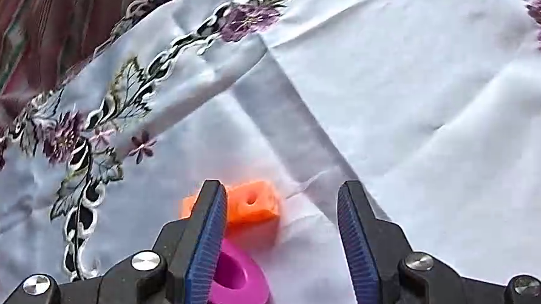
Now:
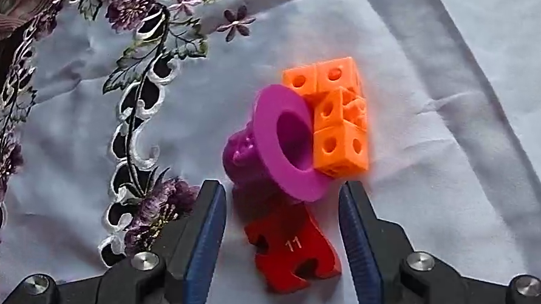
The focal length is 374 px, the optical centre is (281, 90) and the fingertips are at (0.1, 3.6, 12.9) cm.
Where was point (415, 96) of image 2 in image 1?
[285, 182]
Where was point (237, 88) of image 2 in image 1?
[150, 202]
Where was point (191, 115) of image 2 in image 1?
[119, 230]
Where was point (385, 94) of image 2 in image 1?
[261, 185]
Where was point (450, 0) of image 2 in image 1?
[307, 89]
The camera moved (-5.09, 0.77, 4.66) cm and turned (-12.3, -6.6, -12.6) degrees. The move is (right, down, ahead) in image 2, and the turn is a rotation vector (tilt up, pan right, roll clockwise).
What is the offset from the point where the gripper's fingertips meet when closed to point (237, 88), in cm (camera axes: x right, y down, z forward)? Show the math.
Same point in image 1: (150, 202)
Lens distortion: too large to triangulate
Estimated depth ≈ 23.4 cm
Right of the camera = (x − centre x) × depth ÷ focal length = (237 − 281) × 23.4 ÷ 374 = -2.8 cm
Down from the camera = (y − centre y) × depth ÷ focal length = (88 − 90) × 23.4 ÷ 374 = -0.1 cm
Offset = (right, down, depth) − fingertips = (-2.8, -0.1, 23.4) − (0.1, 3.6, 12.9) = (-2.9, -3.7, 10.5) cm
Between the fingers? no
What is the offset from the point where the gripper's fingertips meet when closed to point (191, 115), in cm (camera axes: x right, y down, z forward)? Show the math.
Same point in image 1: (119, 230)
Lens distortion: too large to triangulate
Estimated depth ≈ 23.4 cm
Right of the camera = (x − centre x) × depth ÷ focal length = (191 − 281) × 23.4 ÷ 374 = -5.6 cm
Down from the camera = (y − centre y) × depth ÷ focal length = (115 − 90) × 23.4 ÷ 374 = 1.6 cm
Offset = (right, down, depth) − fingertips = (-5.6, 1.6, 23.4) − (0.1, 3.6, 12.9) = (-5.7, -2.0, 10.5) cm
Between the fingers? no
